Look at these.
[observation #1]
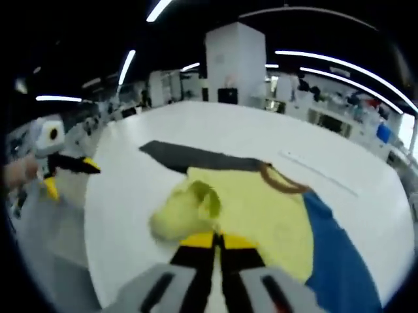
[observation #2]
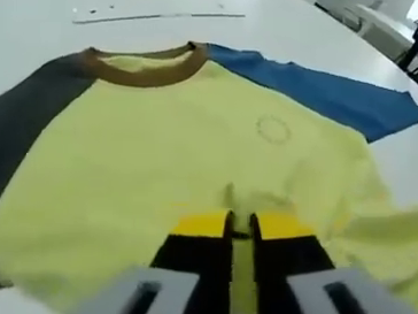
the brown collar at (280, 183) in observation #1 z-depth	11 in
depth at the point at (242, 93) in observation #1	96 in
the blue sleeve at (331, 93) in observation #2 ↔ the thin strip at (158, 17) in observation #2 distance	11 in
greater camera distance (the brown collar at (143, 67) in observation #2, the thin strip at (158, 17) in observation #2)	the thin strip
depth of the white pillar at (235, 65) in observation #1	85 in
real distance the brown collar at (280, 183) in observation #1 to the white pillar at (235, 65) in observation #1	111 in
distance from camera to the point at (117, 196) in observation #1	11 in
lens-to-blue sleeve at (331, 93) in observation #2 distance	11 in
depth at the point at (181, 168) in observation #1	14 in
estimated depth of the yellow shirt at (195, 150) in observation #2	7 in
